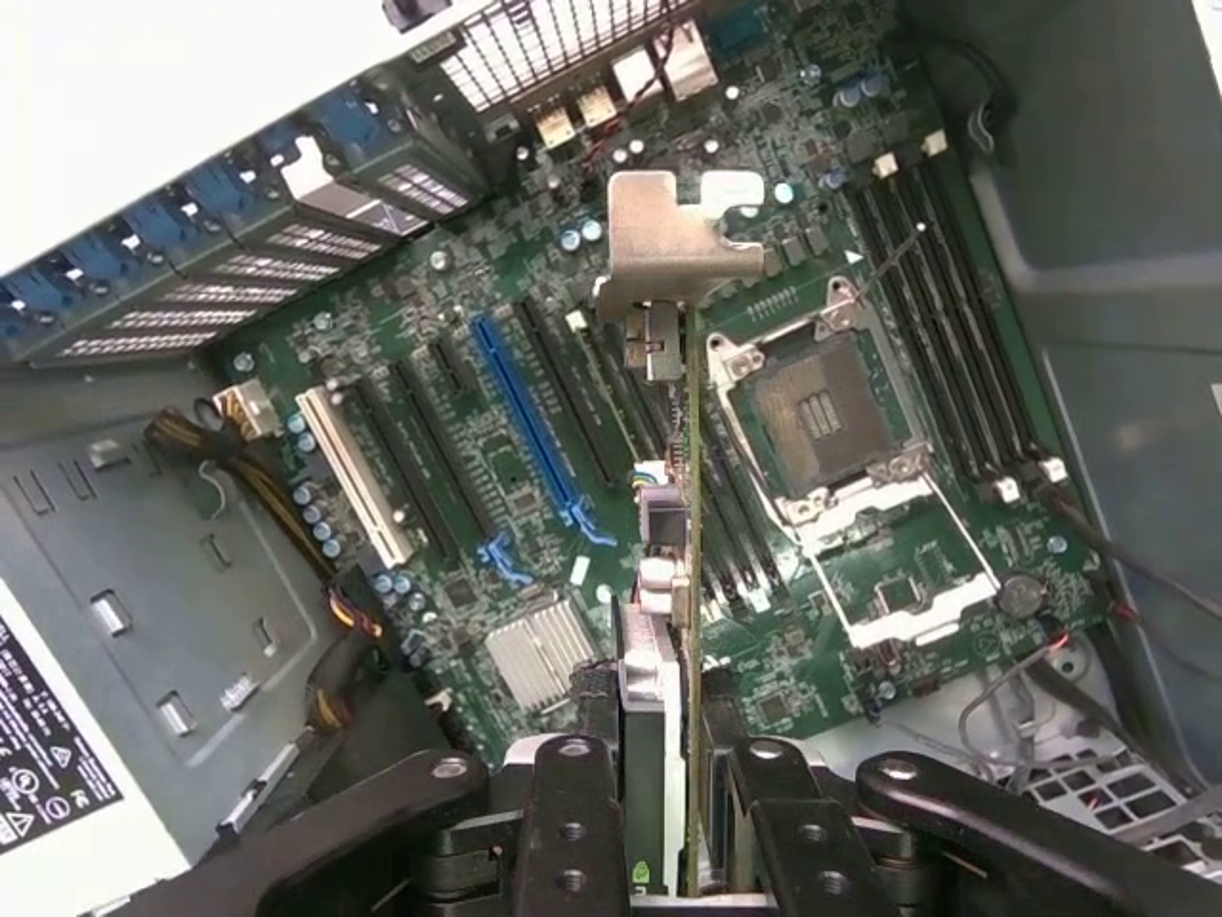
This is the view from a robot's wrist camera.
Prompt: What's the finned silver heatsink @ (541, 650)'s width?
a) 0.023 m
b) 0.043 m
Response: b

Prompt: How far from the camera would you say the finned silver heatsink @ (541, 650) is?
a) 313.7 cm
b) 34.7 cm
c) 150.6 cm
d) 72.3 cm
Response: b

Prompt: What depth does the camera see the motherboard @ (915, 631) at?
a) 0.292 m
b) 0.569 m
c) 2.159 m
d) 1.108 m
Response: a

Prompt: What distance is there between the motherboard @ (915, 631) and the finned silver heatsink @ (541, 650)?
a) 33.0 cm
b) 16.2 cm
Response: b

